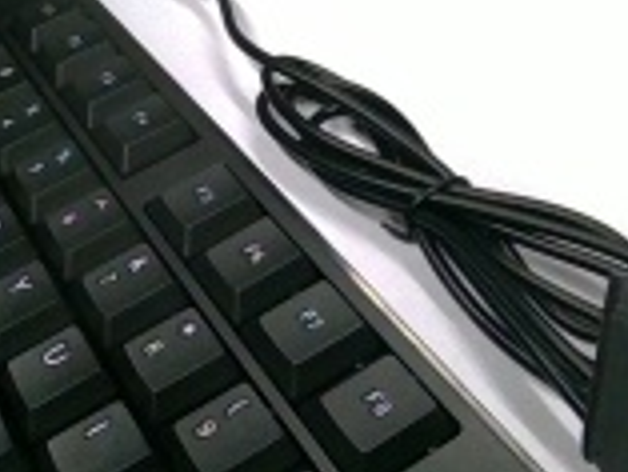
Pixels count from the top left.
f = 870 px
**Question:** What's the 3D distance the keyboard at (x=58, y=298) to pixel (x=162, y=174)?
**Answer:** 3.7 centimetres

**Question:** Distance from camera to pixel (x=78, y=390): does it exceed 19 centimetres? Yes or no?
**Answer:** no

**Question:** Can you estimate how far pixel (x=190, y=186) is from pixel (x=258, y=14)?
**Answer:** 9.2 centimetres

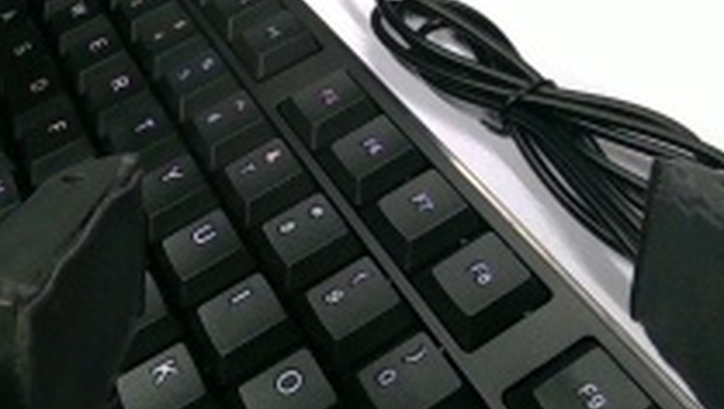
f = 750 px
**Question:** What's the 3D distance pixel (x=386, y=403) to pixel (x=691, y=143)?
**Answer:** 8.8 centimetres

**Question:** Distance from camera to pixel (x=642, y=8): does it exceed 10 centimetres? Yes or no?
**Answer:** yes

**Question:** Can you estimate how far pixel (x=25, y=116) is from pixel (x=219, y=175)?
**Answer:** 6.0 centimetres

